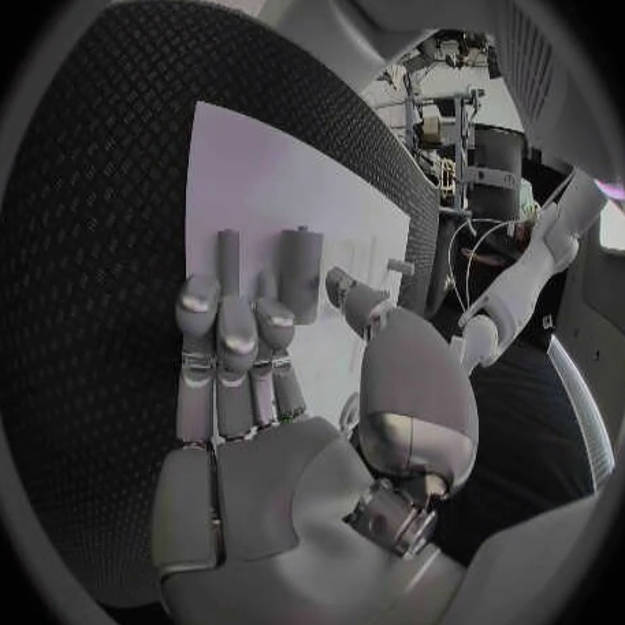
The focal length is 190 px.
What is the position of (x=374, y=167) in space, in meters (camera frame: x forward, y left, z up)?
(0.218, -0.086, 0.162)

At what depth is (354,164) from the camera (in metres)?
0.190

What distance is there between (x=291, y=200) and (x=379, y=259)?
17.4 centimetres

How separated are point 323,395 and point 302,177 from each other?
0.221 m

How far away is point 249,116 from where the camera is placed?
0.329ft

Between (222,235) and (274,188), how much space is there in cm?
5.4

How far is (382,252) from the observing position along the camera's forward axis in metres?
0.270

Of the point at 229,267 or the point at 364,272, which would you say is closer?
the point at 229,267

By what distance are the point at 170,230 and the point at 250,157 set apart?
6.9cm

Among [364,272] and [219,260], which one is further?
[364,272]

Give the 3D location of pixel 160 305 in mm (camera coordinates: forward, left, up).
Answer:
(97, 101, 4)

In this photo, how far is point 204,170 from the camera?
3.62 inches

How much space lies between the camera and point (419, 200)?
0.366m

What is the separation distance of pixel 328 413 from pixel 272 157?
28.1 centimetres

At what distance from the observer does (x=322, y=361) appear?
228mm

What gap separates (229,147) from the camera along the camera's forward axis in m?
0.098

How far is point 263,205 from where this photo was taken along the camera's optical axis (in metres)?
0.128

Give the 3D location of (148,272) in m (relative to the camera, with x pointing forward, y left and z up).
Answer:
(0.087, 0.104, 0.020)

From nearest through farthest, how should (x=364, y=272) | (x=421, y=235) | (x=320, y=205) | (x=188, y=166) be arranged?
(x=188, y=166) → (x=320, y=205) → (x=364, y=272) → (x=421, y=235)

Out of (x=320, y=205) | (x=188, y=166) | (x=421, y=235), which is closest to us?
(x=188, y=166)

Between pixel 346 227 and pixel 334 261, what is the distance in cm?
3.7

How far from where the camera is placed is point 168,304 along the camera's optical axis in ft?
0.331

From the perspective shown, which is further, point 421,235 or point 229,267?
point 421,235
